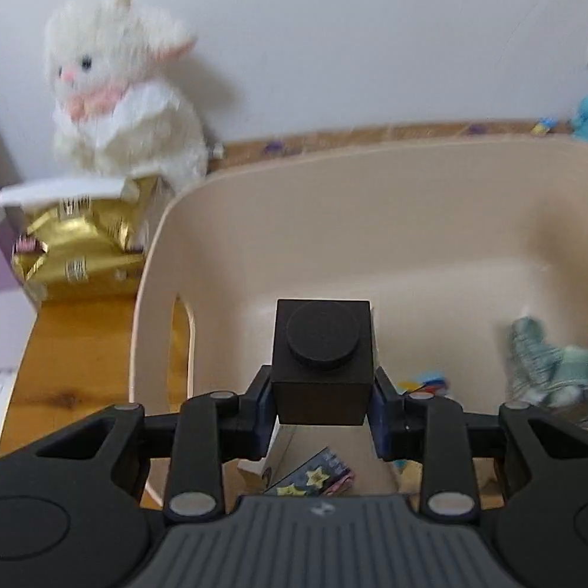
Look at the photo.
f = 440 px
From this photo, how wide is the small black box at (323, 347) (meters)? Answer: Around 0.031 m
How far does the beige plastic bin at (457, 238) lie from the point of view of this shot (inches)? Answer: Around 12.5 in
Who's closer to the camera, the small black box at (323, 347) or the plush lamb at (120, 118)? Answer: The small black box
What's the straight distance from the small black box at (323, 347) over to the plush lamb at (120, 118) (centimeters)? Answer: Around 32.1 cm
